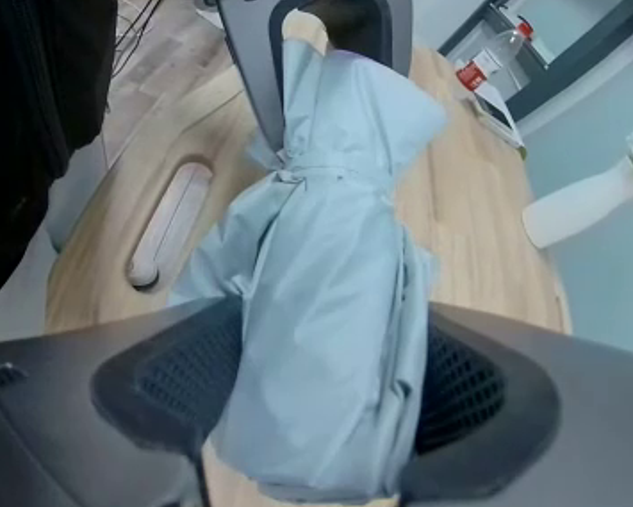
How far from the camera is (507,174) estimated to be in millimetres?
537

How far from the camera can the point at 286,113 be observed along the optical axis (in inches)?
4.75

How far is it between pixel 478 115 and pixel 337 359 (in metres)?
0.717

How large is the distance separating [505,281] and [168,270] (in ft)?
1.538

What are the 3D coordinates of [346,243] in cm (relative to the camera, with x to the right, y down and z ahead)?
(1.2, -0.4, 11.0)

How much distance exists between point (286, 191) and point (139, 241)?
14.4 centimetres

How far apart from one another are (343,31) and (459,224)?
0.326 metres

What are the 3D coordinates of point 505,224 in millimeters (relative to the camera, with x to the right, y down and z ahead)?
(363, -36, 454)

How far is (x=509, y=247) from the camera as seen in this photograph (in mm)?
435

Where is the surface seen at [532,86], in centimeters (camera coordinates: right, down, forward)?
(99.5, -67.5, 83.1)

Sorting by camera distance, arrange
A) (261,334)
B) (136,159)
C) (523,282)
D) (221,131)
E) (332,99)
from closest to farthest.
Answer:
(261,334)
(332,99)
(136,159)
(221,131)
(523,282)

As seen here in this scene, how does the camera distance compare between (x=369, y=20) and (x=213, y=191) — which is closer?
(x=369, y=20)

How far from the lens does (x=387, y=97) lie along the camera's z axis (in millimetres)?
127

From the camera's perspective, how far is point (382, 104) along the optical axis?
0.127 metres

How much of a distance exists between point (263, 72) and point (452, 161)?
0.419 metres

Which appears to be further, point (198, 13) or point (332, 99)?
point (198, 13)

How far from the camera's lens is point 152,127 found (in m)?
0.205

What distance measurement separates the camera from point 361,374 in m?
0.090

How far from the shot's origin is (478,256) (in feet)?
1.244

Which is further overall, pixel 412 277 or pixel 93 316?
pixel 93 316

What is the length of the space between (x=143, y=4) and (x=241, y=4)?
1.828 meters

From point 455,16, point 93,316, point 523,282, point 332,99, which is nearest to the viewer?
point 332,99

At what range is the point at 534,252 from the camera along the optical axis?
489 millimetres
